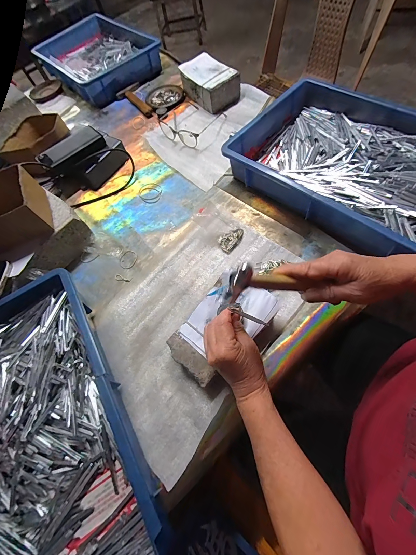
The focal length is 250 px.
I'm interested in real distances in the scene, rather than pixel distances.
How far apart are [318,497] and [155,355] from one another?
10.65 inches

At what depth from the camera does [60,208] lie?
489 millimetres

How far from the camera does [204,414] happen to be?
1.177 feet

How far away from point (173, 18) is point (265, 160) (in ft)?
6.59

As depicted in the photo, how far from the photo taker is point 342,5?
28.39 inches

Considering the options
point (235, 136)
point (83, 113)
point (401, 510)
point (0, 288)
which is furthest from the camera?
point (83, 113)

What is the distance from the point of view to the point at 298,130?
1.896ft

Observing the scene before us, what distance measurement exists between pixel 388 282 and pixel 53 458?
1.548 feet

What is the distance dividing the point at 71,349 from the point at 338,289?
1.307 feet

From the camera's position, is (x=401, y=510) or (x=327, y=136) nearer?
(x=401, y=510)

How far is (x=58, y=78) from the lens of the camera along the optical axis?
0.81 metres

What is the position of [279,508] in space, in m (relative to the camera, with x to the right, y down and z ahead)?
(0.071, 0.228, 0.252)

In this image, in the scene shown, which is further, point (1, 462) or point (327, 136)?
point (327, 136)

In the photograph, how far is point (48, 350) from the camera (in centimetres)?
39.8

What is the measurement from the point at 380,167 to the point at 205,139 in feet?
1.26

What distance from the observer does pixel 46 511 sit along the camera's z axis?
328 mm

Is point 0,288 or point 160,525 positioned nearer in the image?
point 160,525

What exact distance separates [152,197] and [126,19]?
243.8cm

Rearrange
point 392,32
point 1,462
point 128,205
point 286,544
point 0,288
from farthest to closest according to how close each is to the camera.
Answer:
point 392,32, point 128,205, point 0,288, point 1,462, point 286,544

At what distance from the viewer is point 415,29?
1.54m

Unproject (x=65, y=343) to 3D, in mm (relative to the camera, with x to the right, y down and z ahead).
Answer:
(-228, 106, 406)

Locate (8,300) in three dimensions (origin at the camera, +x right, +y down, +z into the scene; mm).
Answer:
(-329, 39, 420)

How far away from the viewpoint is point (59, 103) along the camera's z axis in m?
0.81
